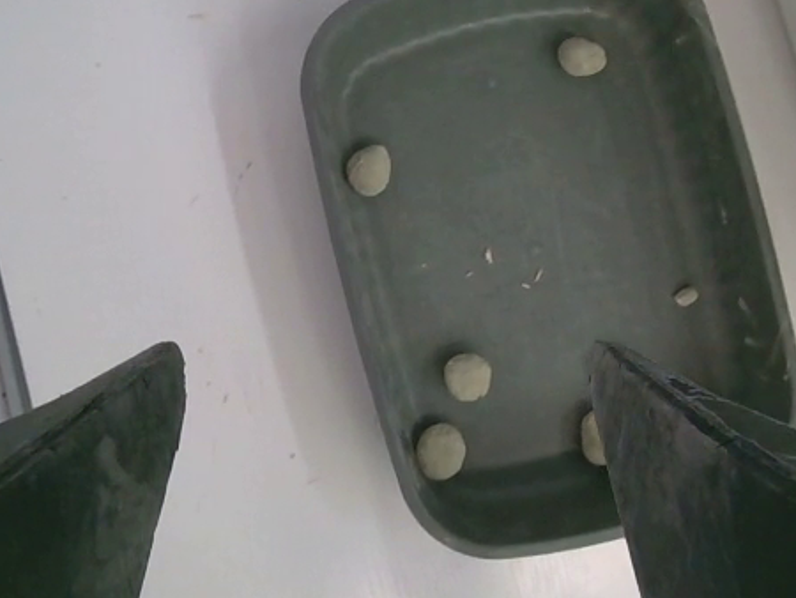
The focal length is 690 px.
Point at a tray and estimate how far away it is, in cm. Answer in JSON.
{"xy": [533, 149], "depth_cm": 47.4}
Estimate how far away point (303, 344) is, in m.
0.466
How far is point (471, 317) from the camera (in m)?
0.469
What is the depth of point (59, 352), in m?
0.459
